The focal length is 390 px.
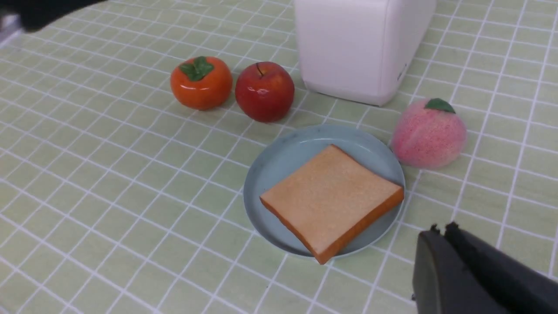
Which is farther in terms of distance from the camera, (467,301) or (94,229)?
(94,229)

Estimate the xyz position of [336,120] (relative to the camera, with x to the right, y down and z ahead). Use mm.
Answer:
(68, -61, 551)

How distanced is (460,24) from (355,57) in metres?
0.270

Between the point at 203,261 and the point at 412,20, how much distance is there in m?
0.382

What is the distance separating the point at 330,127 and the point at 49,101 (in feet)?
1.695

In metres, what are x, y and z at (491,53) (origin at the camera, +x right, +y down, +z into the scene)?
(0.301, -0.162, 0.584)

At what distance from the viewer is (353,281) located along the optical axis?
0.404 metres

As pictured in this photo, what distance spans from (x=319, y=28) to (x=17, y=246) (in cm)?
47.2

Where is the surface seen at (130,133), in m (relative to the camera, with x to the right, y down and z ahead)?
(-0.243, -0.048, 0.613)

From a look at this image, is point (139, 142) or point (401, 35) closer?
point (401, 35)

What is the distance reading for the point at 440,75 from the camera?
574 mm

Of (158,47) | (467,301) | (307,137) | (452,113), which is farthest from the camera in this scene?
(158,47)

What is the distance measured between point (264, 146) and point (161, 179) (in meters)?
0.147

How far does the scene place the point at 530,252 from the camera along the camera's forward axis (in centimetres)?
39.4

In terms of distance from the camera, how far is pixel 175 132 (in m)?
0.594

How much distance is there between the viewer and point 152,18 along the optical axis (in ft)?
2.735

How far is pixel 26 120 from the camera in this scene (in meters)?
0.682

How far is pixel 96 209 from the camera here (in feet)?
1.725

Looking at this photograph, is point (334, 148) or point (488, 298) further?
point (334, 148)

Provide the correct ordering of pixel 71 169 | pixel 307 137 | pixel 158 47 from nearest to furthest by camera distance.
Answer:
pixel 307 137
pixel 71 169
pixel 158 47

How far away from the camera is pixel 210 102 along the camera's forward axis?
1.899 ft

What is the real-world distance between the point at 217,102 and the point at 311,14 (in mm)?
198

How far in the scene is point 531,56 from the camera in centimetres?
56.7
